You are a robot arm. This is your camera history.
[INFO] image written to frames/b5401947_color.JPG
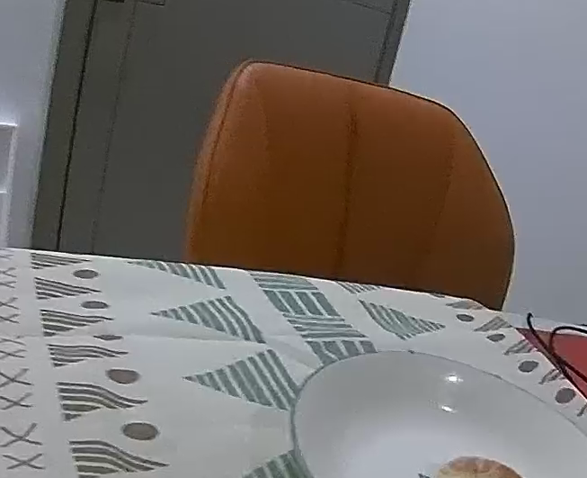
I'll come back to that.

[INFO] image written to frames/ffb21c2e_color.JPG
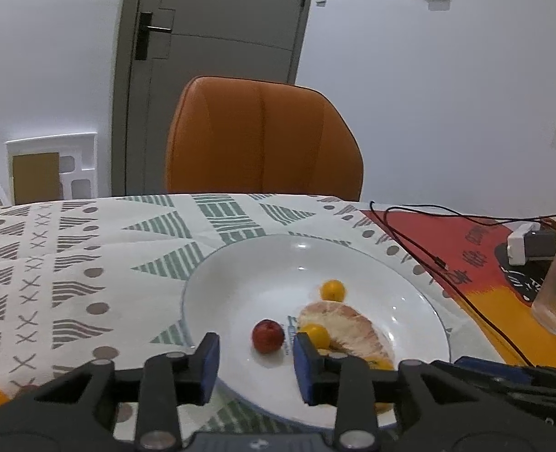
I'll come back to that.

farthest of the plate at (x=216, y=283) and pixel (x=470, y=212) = pixel (x=470, y=212)
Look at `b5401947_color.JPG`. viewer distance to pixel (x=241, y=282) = 54.1cm
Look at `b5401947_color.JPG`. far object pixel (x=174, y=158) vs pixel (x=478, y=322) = pixel (x=174, y=158)
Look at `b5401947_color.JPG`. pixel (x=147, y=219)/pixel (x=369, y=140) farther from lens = pixel (x=147, y=219)
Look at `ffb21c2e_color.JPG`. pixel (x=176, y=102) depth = 148.7cm
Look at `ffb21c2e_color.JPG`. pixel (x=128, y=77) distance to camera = 133.5cm
